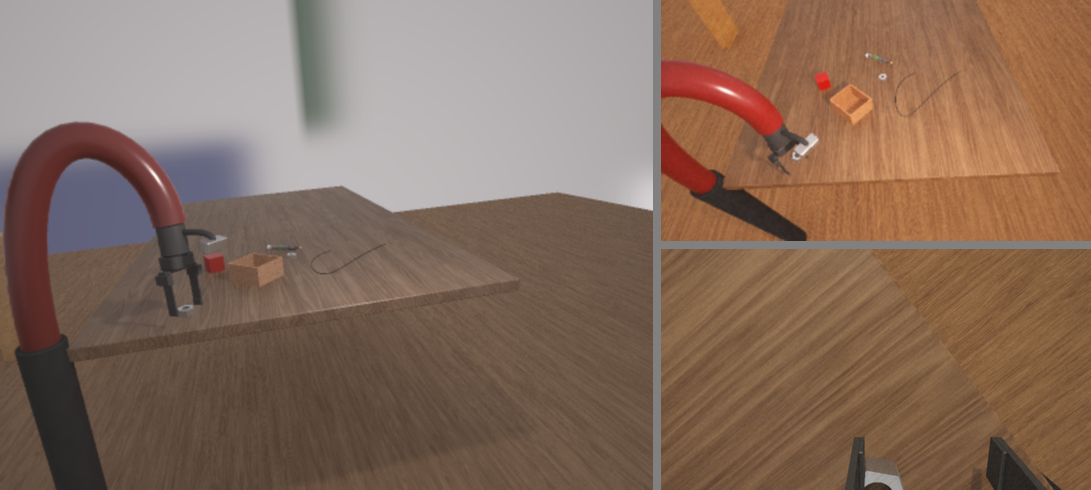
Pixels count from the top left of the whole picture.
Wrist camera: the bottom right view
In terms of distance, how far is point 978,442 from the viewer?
0.170 meters

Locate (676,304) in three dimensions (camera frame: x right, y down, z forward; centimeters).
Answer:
(-11.0, -3.6, 14.7)

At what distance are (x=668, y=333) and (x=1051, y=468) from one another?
1.404 m

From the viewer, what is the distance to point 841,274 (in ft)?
0.487

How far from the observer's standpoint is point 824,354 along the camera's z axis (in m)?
0.156

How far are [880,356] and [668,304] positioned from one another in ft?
0.397

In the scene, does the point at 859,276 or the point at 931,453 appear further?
the point at 931,453

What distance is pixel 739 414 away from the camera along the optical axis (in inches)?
6.28

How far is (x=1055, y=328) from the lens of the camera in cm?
104.1

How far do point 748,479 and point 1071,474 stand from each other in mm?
1418

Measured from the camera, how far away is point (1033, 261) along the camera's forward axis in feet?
3.254

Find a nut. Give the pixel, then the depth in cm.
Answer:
(883, 472), 15.3 cm

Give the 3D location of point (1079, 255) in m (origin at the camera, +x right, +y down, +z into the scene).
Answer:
(0.765, -0.430, 0.996)

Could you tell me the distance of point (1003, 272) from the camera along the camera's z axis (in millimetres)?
994

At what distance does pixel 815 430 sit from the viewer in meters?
0.164

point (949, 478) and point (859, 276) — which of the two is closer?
point (859, 276)

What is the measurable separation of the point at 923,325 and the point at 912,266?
2.948ft
